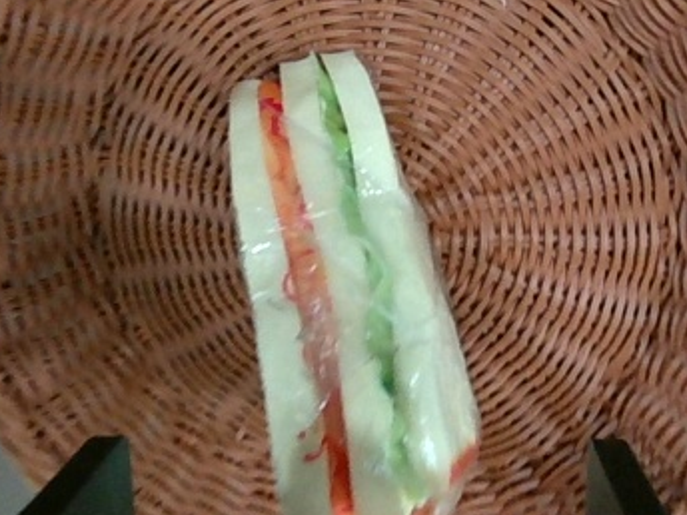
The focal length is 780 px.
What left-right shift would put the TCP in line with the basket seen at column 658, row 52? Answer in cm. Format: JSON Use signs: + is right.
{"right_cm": 9.2}
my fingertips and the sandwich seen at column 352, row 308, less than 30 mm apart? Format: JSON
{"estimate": false}
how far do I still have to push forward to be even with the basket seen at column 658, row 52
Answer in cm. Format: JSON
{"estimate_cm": 11.1}
